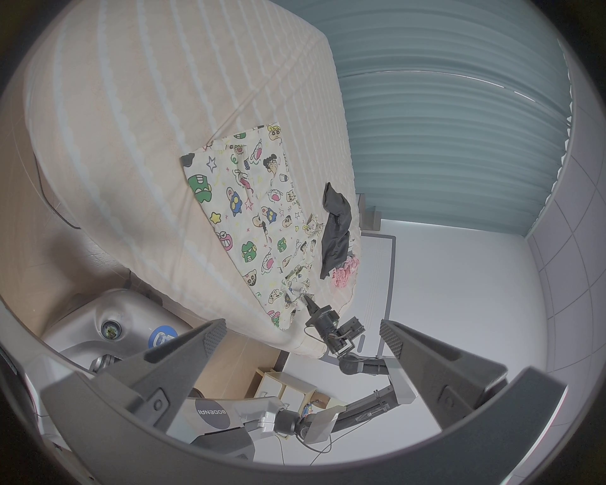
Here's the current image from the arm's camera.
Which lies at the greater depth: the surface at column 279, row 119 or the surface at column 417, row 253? the surface at column 417, row 253
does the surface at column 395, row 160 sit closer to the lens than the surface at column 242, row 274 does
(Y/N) N
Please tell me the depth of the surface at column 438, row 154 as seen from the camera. 1136 mm
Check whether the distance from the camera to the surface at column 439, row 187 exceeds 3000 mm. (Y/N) N
